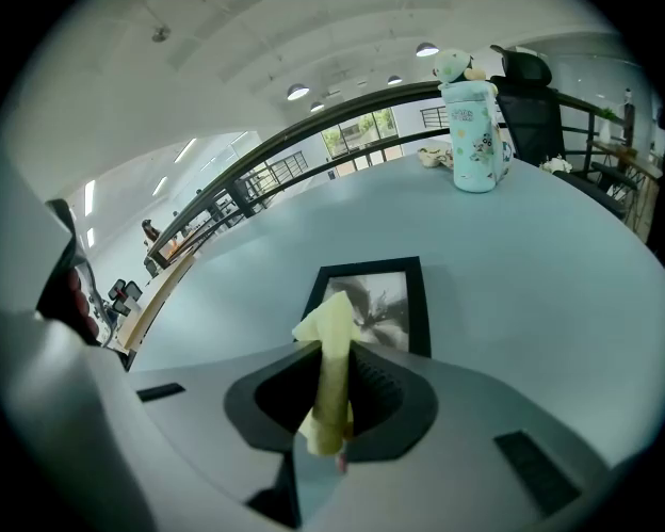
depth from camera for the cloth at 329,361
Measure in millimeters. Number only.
92

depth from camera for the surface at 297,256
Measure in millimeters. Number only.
258

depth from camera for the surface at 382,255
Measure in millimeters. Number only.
186

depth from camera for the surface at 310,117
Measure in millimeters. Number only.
535

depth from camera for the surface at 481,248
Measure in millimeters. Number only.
133

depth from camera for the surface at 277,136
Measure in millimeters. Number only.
586

